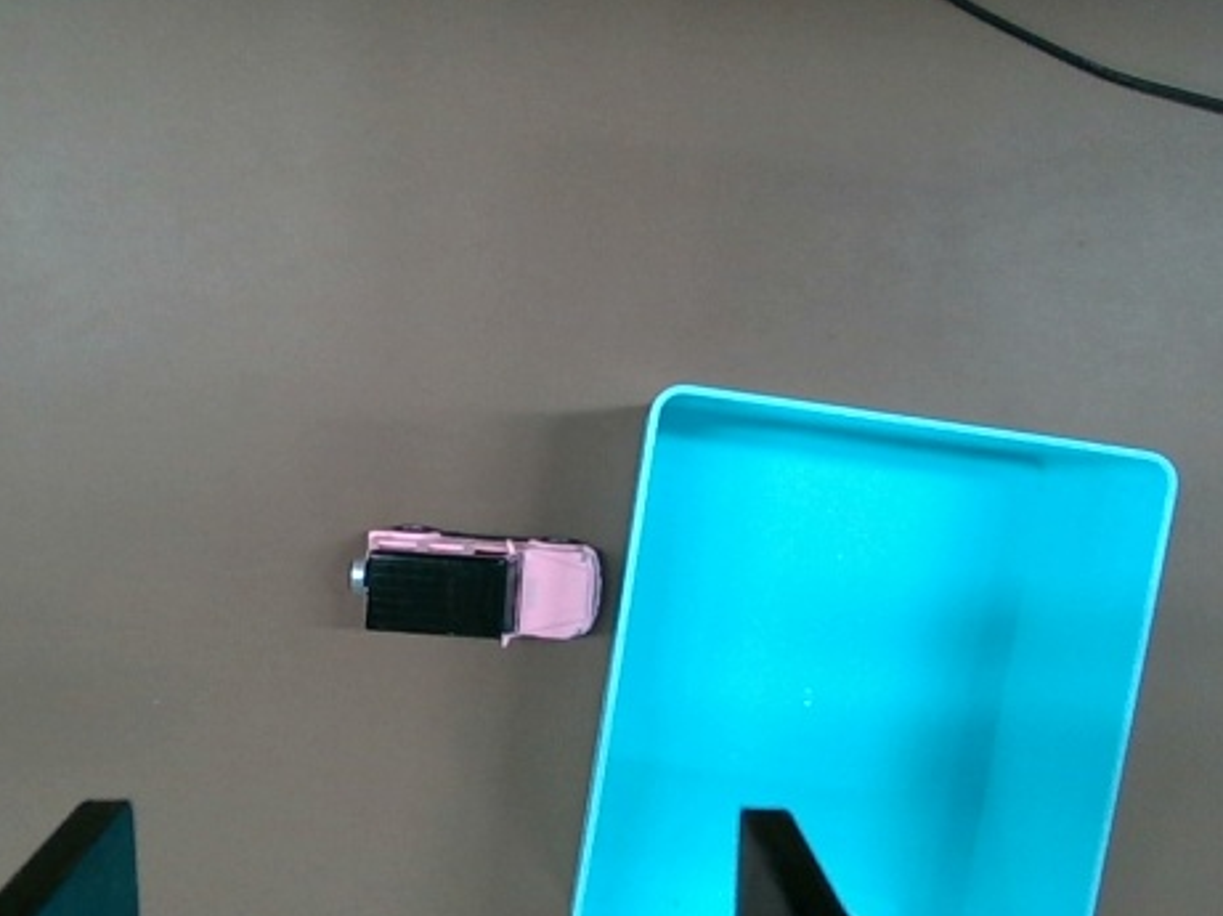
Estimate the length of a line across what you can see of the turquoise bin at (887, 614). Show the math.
True size ≈ 25.1 cm
Edge pixels: (605, 710), (1114, 789)
Size in the image = sqrt((1114 - 605)^2 + (789 - 710)^2) = 515 px
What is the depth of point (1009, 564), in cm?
56.3
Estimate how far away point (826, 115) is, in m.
0.553
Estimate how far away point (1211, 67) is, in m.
0.547
